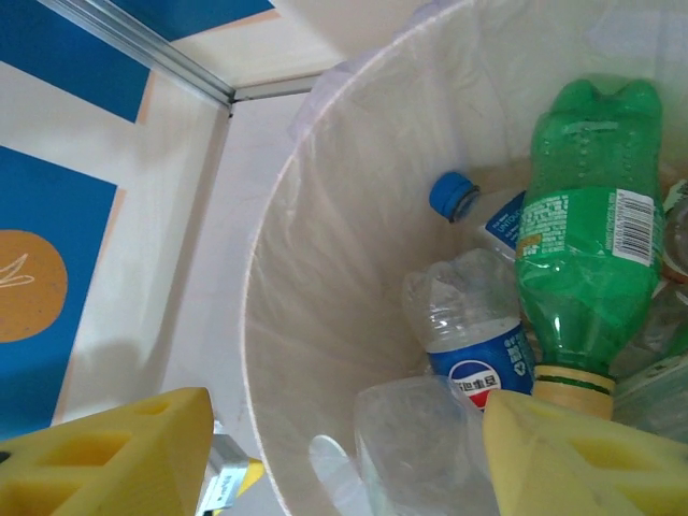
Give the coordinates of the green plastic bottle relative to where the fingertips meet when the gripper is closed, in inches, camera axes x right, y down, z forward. (4.0, -1.4, 3.1)
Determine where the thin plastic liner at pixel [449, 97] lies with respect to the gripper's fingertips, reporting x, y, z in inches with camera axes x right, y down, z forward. (2.3, -4.8, 5.3)
